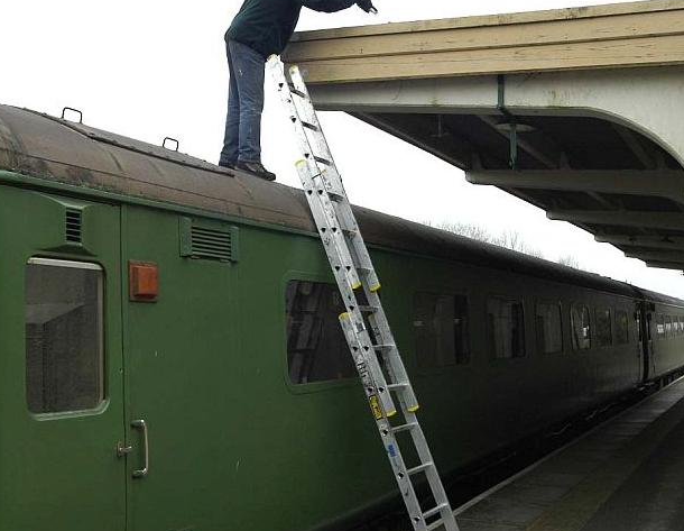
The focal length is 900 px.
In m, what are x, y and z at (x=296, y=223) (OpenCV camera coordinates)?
(-0.30, -0.27, 5.94)

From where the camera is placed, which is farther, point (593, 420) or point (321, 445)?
point (593, 420)

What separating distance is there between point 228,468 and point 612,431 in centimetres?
1045

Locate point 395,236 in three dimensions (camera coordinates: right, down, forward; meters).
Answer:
(0.44, -0.24, 7.57)

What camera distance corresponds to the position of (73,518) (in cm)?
390

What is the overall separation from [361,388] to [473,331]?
2.73 metres

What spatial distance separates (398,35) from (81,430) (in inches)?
157

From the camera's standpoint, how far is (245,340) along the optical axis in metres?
5.26

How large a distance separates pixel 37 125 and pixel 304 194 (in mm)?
2456

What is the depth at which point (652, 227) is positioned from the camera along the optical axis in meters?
13.9

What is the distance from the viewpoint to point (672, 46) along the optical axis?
5716mm

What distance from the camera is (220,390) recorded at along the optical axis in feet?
16.4

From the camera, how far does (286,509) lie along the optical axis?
564 cm

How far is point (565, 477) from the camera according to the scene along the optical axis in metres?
9.78

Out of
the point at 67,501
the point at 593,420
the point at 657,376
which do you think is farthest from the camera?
the point at 657,376

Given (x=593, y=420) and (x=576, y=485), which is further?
(x=593, y=420)

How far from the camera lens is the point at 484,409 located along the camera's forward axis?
9473mm

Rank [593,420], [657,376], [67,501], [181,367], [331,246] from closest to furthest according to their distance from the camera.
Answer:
[67,501] < [181,367] < [331,246] < [593,420] < [657,376]

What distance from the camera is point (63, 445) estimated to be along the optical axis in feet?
12.8

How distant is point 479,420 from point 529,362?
2201 millimetres

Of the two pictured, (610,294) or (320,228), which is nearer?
(320,228)

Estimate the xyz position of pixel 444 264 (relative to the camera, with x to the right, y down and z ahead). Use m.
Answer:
(0.98, -0.01, 8.66)

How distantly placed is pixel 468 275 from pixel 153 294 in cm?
529
